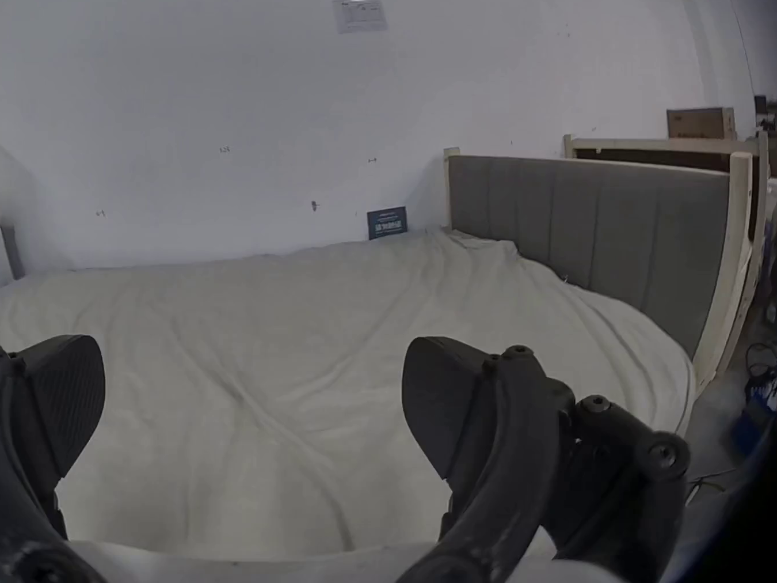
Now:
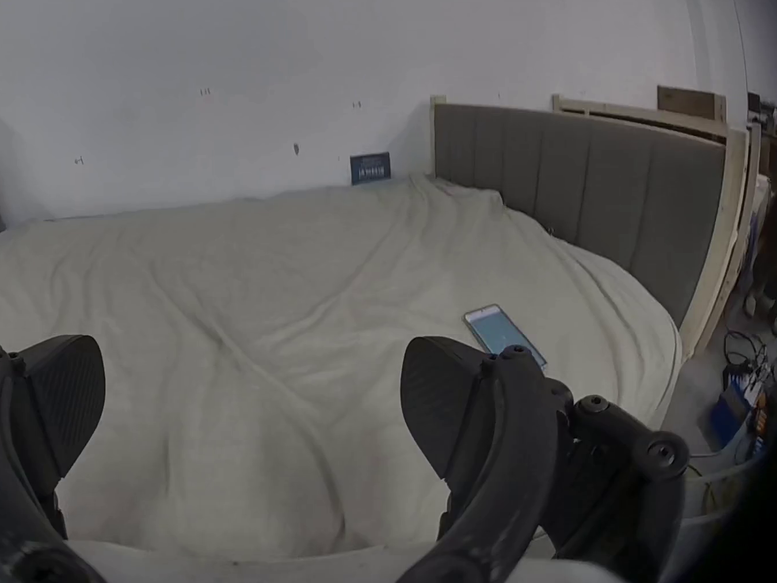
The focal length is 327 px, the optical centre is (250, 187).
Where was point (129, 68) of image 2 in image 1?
[150, 126]
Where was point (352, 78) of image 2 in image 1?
[367, 134]
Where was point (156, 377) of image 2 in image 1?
[177, 431]
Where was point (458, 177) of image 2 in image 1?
[473, 228]
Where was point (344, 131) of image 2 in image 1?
[360, 187]
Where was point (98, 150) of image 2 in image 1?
[119, 204]
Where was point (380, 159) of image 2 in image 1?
[396, 214]
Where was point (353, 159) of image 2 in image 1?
[370, 215]
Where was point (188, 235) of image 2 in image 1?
[208, 292]
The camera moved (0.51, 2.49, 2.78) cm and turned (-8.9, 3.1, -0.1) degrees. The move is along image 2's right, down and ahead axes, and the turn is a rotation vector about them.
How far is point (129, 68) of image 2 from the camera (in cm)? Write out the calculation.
Same point in image 1: (150, 126)
Lens distortion: too large to triangulate
Depth by eye ≈ 127.1 cm
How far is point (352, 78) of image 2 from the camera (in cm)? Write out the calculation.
Same point in image 1: (367, 134)
Lens distortion: small
Corrected for the turn = (367, 134) rotated by (8.9, -3.1, 0.1) degrees = (352, 82)
Shift in y = 82 - 78 = 4 px, too small to triangulate
Depth by eye ≈ 124.3 cm
